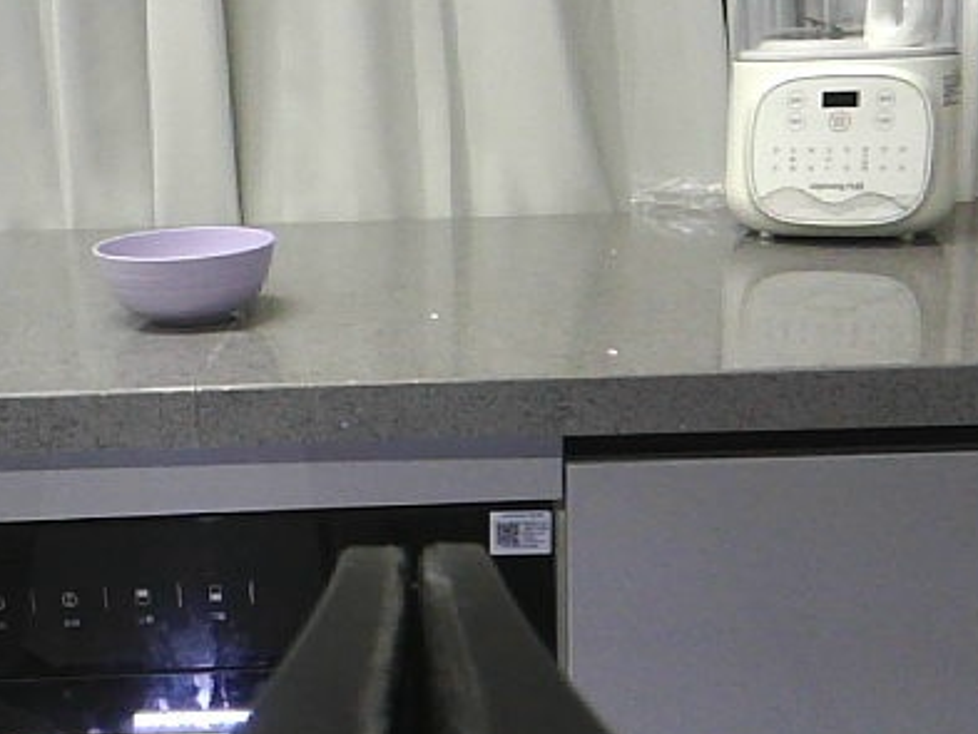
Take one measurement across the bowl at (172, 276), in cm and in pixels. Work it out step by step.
Real size ≈ 11.2 cm
Endpoints: (105, 276), (265, 276)
Apparent size = 265 - 105 = 160 px
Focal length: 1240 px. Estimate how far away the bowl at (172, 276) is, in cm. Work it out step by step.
Depth = focal length * real size / apparent size = 1240 * 11.2 / 160 = 86.8 cm
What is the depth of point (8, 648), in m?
0.816
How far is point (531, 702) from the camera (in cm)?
8.8
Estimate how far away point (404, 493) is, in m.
0.790
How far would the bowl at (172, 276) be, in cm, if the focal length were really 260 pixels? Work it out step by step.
Depth = focal length * real size / apparent size = 260 * 11.2 / 160 = 18.2 cm
